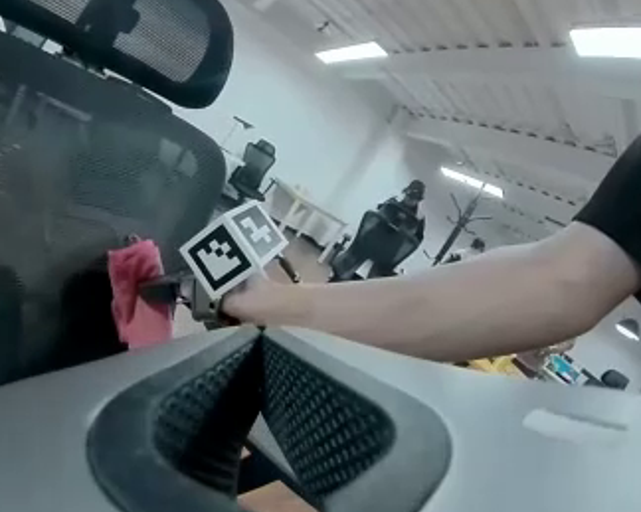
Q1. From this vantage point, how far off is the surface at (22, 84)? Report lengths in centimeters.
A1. The surface at (22, 84) sits about 16.3 cm away.

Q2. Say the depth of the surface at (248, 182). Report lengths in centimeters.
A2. Approximately 389.7 cm.

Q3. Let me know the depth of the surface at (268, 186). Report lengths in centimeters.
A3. Somewhere near 419.8 cm.

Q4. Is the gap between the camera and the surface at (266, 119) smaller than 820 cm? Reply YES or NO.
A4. YES

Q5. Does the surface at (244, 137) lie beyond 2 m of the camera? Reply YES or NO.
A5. YES

